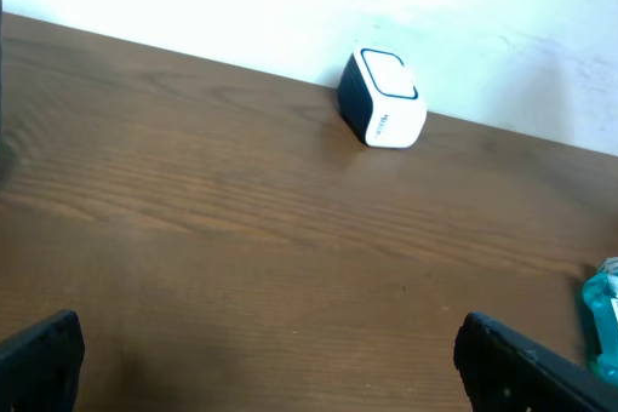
After swapping the positions of the scanner and the bottle at x=617, y=321 in an editor, which side of the bottle at x=617, y=321 is the scanner on, right or left?
Answer: Right.
Which horizontal direction in the image must a gripper holding the bottle at x=617, y=321 go to deliver it to the scanner, left or right?
Answer: Left.
With scissors working down from the picture's top, which of the scanner or the bottle at x=617, y=321 do they reach first?
Answer: The scanner.
In a re-render with exponential distance fog, which would show stronger contrast, the scanner or the bottle at x=617, y=321?
Answer: The bottle.
If this photo were turned upside down, which would then appear lower in it: the bottle at x=617, y=321 or the scanner?
Answer: The scanner.
